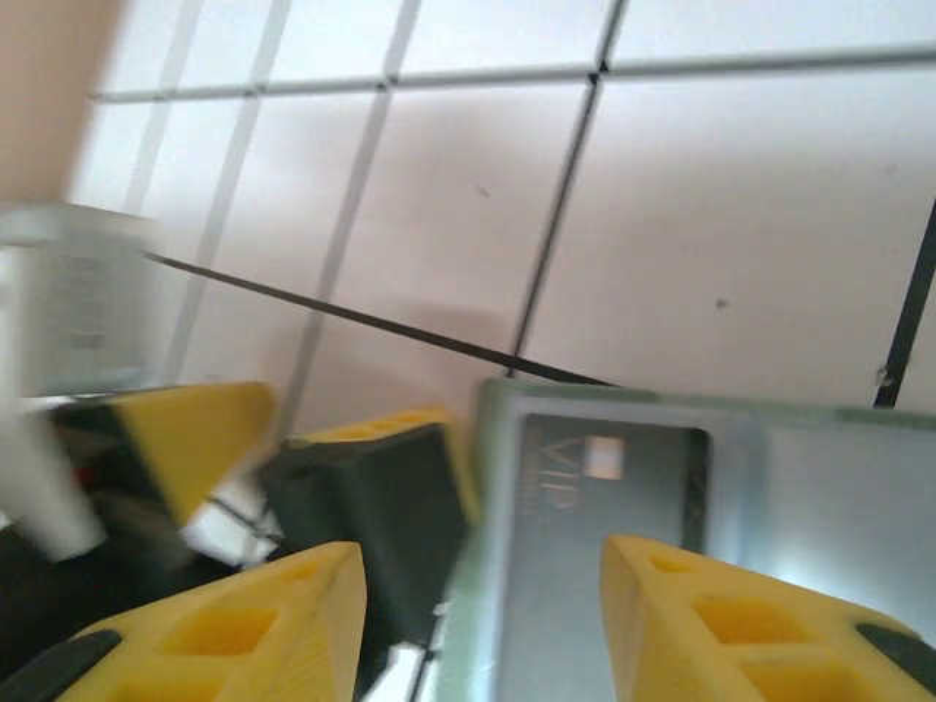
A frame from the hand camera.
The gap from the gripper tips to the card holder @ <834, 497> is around 10 centimetres.
